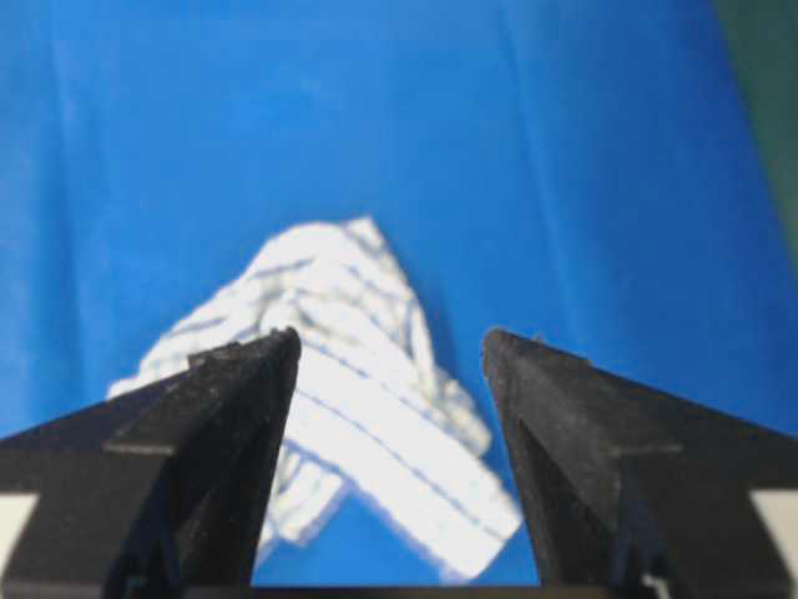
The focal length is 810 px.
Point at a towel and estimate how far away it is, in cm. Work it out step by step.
Location: (363, 374)
Opposite edges: (222, 288), (481, 572)
Size in pixels = sqrt((481 - 222)^2 + (572 - 288)^2) = 384 px
True size: about 21.1 cm
Depth = focal length * true size / size in pixels = 810 * 21.1 / 384 = 44.5 cm
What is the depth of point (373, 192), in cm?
49.2
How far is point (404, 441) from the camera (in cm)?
45.2
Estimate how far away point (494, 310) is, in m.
0.48
